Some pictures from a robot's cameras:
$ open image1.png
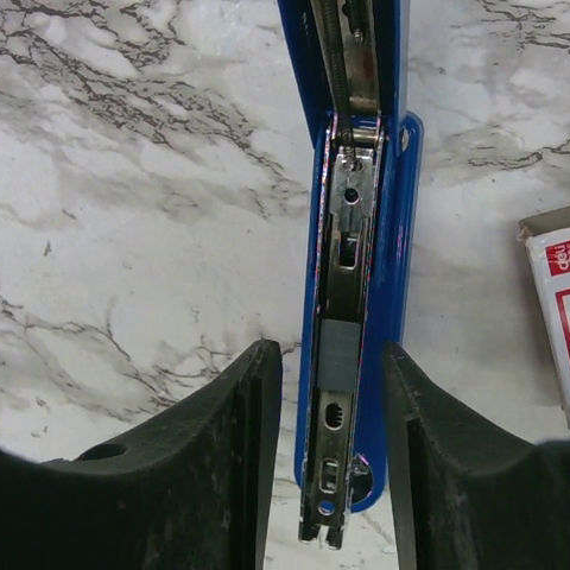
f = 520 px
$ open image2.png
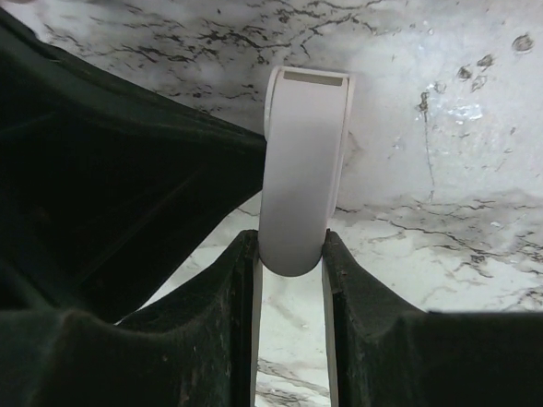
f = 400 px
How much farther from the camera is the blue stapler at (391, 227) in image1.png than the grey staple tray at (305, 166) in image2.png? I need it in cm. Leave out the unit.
3.3
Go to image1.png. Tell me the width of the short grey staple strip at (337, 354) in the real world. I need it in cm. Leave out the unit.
1.2
